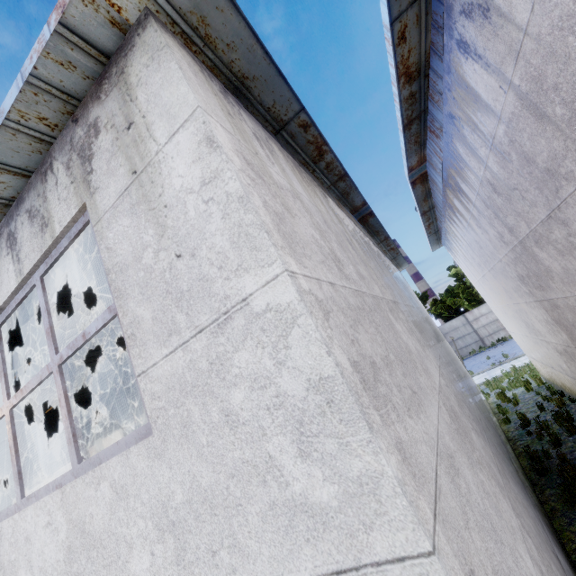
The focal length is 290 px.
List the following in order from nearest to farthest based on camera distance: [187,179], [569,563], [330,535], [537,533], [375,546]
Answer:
[375,546]
[330,535]
[187,179]
[537,533]
[569,563]

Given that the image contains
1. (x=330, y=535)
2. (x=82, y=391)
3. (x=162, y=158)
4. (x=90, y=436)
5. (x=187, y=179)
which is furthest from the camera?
(x=90, y=436)

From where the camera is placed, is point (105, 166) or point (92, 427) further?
point (92, 427)

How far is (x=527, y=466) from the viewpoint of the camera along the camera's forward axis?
820cm

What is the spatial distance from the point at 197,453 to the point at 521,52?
15.5 ft

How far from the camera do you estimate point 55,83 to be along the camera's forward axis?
2551 millimetres

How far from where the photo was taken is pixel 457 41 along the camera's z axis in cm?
382

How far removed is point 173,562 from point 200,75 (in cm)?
369

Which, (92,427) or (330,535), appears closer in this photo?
(330,535)

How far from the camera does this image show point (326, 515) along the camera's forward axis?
136 centimetres

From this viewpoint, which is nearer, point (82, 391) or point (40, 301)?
point (40, 301)

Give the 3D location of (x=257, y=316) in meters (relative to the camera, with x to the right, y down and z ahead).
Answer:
(-0.17, 0.16, 1.63)

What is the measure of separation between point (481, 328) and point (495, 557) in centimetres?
3235

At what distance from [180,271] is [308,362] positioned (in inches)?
42.6

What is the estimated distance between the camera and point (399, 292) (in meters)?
7.32

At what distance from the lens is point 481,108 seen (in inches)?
169

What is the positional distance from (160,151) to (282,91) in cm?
248

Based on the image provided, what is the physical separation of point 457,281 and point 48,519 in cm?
3583

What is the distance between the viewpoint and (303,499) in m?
1.42

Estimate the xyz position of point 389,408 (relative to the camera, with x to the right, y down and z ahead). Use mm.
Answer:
(594, 705, 1690)

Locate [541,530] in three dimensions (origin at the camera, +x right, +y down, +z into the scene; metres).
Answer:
(3.54, 3.39, 4.02)

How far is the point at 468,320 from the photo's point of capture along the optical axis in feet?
95.4

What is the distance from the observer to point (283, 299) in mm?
1565
